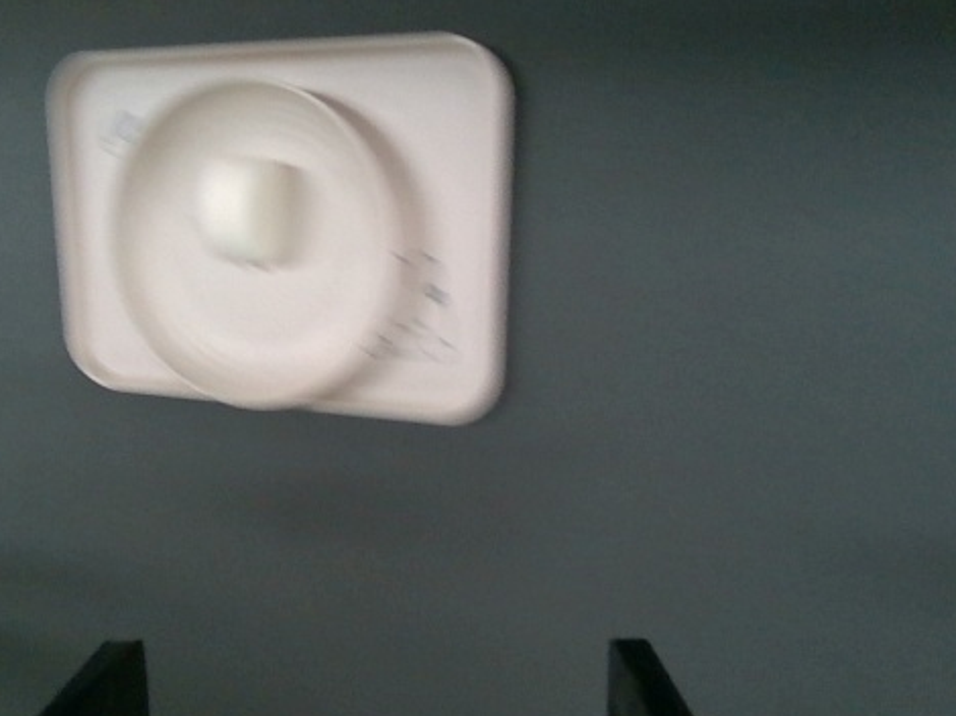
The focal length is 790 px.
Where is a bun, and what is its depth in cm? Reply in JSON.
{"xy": [247, 208], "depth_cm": 47.5}
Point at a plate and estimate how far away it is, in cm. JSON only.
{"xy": [165, 287], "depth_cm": 52.1}
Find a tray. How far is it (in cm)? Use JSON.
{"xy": [460, 123], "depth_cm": 44.1}
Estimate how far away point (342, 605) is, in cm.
53.2
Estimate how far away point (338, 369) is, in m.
0.491
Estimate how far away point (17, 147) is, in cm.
53.6
